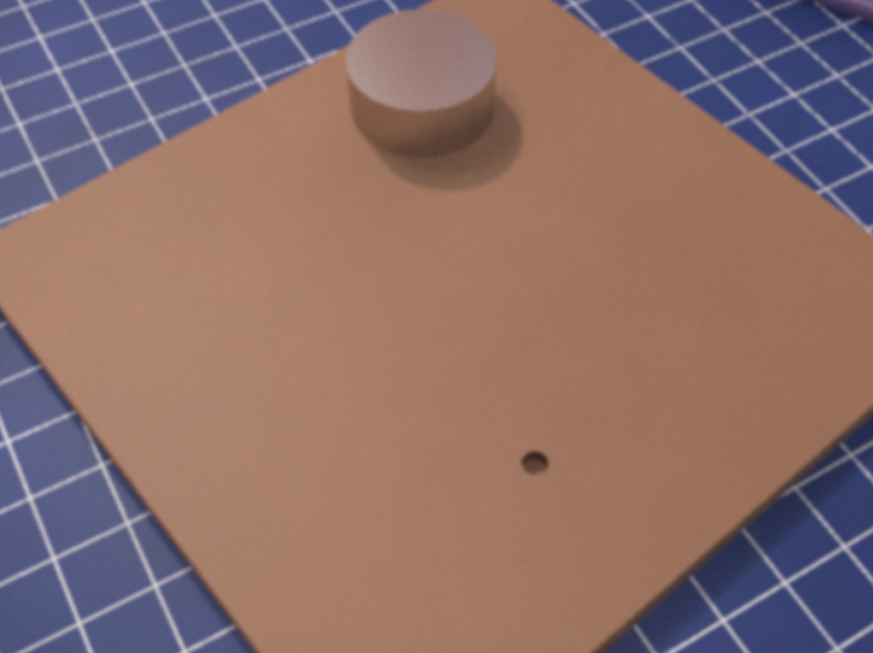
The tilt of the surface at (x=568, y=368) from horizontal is 0°.
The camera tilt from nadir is 36°.
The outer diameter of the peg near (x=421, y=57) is 4 cm.
